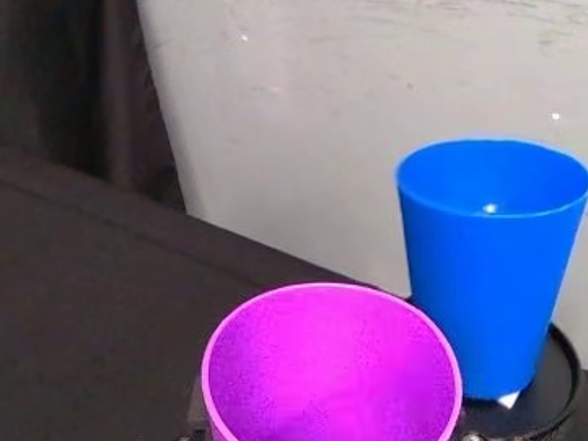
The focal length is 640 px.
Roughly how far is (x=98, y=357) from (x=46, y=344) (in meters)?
0.042

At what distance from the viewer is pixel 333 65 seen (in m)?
0.750

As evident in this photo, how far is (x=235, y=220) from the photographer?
1019 mm

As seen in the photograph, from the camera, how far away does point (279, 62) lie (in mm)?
804

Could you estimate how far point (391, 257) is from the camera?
2.713 ft

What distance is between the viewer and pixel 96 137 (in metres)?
0.931

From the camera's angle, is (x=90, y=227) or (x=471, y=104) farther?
(x=471, y=104)

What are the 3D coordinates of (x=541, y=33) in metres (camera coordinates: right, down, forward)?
(0.222, -0.169, 0.573)

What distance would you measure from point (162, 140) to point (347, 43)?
0.363 metres

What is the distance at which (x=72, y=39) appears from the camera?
2.810 feet

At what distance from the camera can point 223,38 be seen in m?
0.853

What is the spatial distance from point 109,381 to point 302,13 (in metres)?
0.504

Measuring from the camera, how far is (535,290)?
0.684 feet

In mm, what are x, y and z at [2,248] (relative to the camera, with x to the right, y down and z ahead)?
(-252, 24, 547)

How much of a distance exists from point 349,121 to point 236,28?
0.203 m

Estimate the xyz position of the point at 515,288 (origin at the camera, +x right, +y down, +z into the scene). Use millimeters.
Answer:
(70, 22, 207)

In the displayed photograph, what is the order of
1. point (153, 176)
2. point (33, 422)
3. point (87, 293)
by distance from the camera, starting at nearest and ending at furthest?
1. point (33, 422)
2. point (87, 293)
3. point (153, 176)

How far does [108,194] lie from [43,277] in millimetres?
135

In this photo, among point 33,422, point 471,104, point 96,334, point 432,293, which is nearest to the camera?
point 432,293

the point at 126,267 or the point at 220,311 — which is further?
the point at 126,267

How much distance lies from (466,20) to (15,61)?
1.828ft

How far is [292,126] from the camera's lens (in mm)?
841

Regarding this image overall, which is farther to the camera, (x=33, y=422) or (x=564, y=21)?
(x=564, y=21)
